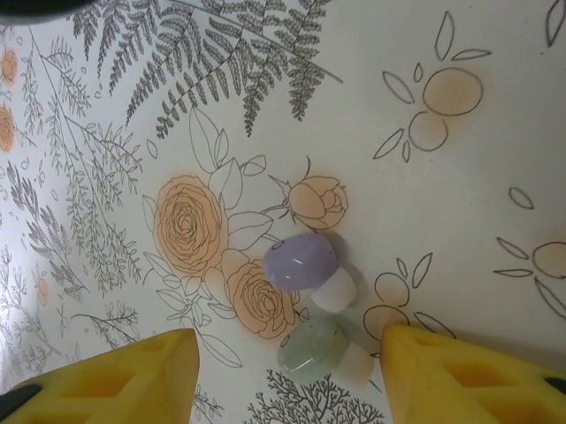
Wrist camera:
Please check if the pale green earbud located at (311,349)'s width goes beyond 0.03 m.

No

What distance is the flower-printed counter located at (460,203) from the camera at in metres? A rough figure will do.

The flower-printed counter has a depth from the camera of 0.08 m.

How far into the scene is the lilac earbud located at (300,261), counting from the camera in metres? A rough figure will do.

In this image, the depth of the lilac earbud located at (300,261) is roughly 0.09 m.

